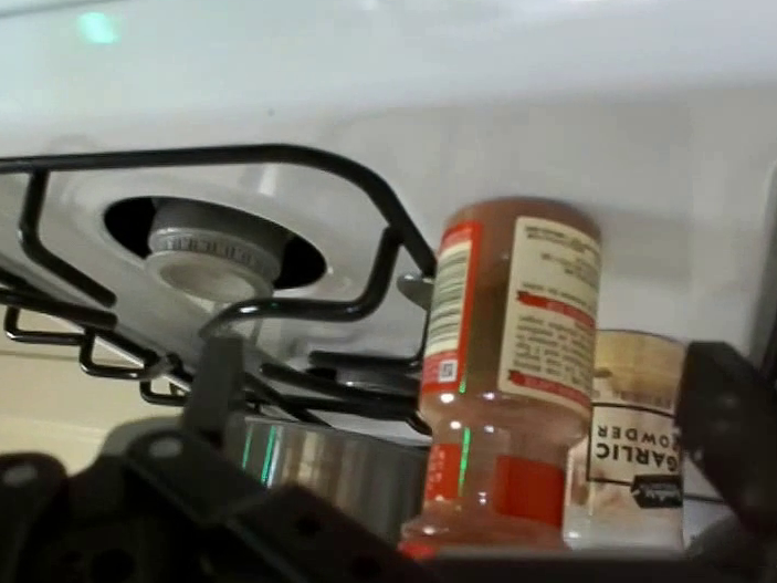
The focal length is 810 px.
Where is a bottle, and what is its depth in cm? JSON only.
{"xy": [506, 367], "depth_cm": 20.7}
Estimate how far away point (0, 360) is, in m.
1.275
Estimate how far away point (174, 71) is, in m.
0.211
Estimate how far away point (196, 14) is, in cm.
20.7
